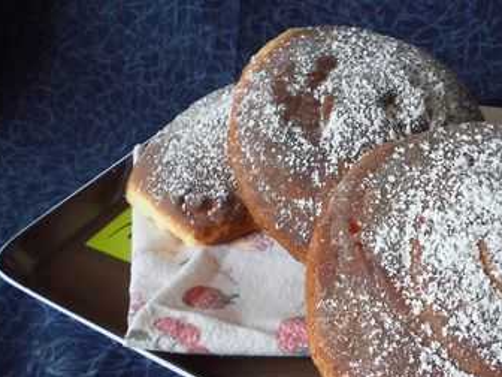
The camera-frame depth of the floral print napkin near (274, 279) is 37.5 centimeters.
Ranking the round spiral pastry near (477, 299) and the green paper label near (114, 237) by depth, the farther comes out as the green paper label.
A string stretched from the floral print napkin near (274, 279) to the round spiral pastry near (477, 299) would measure 8.2 centimeters.
